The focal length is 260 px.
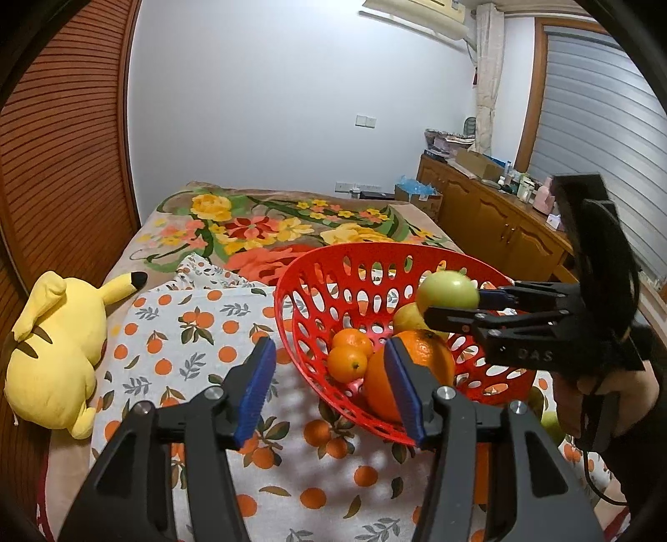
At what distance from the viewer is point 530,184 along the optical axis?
1250mm

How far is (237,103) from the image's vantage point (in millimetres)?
1485

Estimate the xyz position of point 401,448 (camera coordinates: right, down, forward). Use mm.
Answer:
(64, 157, 190)

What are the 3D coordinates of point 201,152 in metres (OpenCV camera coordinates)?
(-1.013, -0.974, 1.654)

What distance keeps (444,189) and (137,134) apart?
2510 millimetres

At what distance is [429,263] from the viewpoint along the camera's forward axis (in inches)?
11.74

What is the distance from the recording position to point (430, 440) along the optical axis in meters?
0.06

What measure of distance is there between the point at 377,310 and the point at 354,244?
3.60 inches

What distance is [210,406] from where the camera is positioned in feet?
0.22

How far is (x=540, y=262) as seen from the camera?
3.424 ft

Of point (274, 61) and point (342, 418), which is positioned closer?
point (342, 418)

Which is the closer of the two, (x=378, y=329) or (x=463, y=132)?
(x=378, y=329)

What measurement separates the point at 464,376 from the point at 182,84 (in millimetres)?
2212

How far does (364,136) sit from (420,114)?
0.57 metres

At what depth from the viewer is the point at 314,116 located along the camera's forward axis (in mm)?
1701

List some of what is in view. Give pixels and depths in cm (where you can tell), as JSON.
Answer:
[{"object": "yellow plush toy", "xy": [54, 355]}, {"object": "cloth", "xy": [188, 334], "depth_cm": 26.0}, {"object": "yellow fruit", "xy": [407, 319], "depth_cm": 25.8}]

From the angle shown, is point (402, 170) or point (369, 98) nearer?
point (369, 98)

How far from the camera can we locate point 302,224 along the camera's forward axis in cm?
109.8
